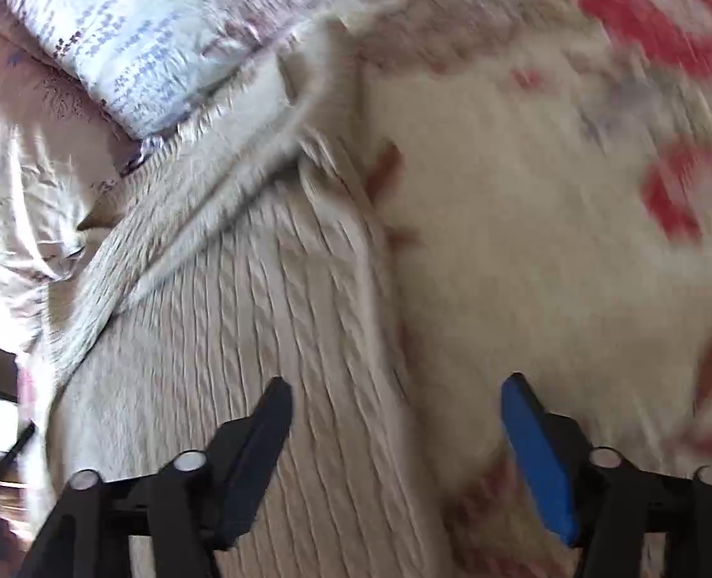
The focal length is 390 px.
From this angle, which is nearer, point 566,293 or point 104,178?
point 566,293

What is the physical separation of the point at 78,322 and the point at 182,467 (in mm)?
410

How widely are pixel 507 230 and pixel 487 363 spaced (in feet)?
0.165

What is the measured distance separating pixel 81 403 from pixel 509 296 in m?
0.394

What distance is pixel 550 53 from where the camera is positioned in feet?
0.506

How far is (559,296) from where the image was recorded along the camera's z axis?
0.116 meters

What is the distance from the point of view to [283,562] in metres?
0.132

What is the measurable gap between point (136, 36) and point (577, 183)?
1.228 feet

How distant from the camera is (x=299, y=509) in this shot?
137mm

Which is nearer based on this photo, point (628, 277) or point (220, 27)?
point (628, 277)

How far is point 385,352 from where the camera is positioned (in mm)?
136

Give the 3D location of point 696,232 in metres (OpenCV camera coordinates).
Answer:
(0.111, -0.019, 0.092)

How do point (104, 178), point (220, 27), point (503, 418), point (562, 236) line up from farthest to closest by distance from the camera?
1. point (104, 178)
2. point (220, 27)
3. point (562, 236)
4. point (503, 418)

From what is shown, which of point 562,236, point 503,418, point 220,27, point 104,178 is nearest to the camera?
point 503,418

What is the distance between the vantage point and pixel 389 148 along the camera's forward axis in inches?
7.45

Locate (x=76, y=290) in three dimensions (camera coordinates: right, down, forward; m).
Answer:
(-0.356, 0.003, 0.405)

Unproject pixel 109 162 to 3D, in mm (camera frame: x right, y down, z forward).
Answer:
(-292, -144, 376)

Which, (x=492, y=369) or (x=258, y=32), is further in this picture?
(x=258, y=32)

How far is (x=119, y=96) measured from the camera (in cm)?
32.4

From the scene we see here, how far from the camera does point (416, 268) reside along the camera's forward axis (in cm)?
15.4

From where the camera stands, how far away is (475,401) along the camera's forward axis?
120 mm

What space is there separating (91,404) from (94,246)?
20.5cm

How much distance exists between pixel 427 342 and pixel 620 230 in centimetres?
8.0
